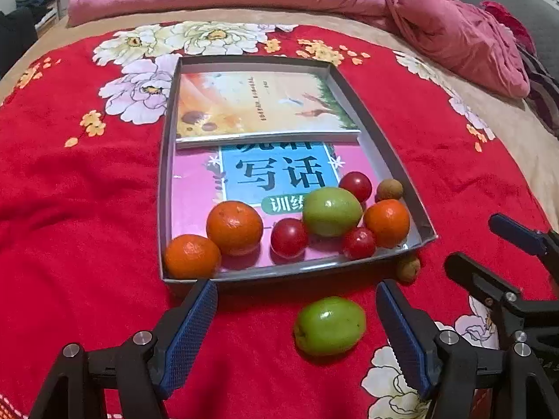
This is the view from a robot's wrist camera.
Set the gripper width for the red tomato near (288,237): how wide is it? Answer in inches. approximately 1.1 in
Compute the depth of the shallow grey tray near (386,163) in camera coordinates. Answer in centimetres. approximately 28.2 cm
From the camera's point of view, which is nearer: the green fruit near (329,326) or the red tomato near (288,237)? the green fruit
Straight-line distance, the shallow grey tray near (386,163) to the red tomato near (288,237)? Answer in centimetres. approximately 15.1 cm
